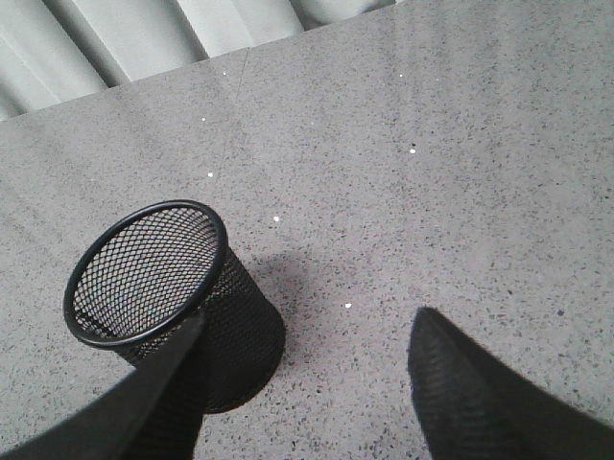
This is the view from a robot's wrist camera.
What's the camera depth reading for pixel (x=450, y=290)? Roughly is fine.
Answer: 11 inches
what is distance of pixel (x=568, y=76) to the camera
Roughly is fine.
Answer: 15 inches
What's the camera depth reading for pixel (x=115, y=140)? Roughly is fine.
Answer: 21 inches
